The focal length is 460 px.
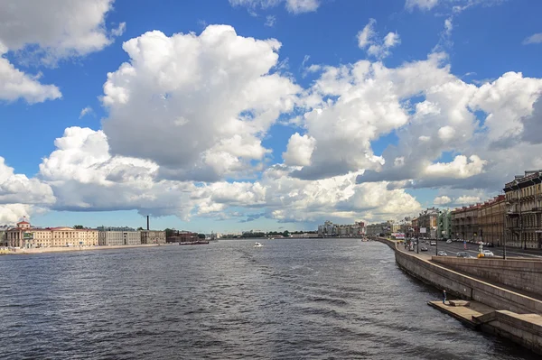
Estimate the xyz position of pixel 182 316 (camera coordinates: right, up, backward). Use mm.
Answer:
(-8144, -12613, -42719)

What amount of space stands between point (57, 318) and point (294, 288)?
2830 centimetres

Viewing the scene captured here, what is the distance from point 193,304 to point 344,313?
54.2 ft

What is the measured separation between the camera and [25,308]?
50.0m

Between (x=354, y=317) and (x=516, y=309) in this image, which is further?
(x=354, y=317)

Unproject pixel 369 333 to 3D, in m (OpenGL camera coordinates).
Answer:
(7.31, -11.46, -34.47)

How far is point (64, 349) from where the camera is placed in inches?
1277

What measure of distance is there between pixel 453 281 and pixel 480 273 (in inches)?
124

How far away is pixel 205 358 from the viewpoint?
2959 cm

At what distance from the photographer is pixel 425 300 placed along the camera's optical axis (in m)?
47.9

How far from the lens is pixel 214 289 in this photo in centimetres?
6097

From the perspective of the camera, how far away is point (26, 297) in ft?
191

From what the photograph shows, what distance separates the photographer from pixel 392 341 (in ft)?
105

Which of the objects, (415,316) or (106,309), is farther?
(106,309)

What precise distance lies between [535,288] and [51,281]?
233 ft

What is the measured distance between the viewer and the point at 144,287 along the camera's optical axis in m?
64.9

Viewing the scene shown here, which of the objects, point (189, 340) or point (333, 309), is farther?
point (333, 309)

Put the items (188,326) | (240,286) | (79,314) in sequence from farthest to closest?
(240,286), (79,314), (188,326)

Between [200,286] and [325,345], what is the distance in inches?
1389

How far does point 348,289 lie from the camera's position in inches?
2251

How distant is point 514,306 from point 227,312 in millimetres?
24557

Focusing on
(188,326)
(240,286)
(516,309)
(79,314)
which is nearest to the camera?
(516,309)

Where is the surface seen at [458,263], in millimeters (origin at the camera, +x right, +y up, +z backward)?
(22682, -10166, -55906)
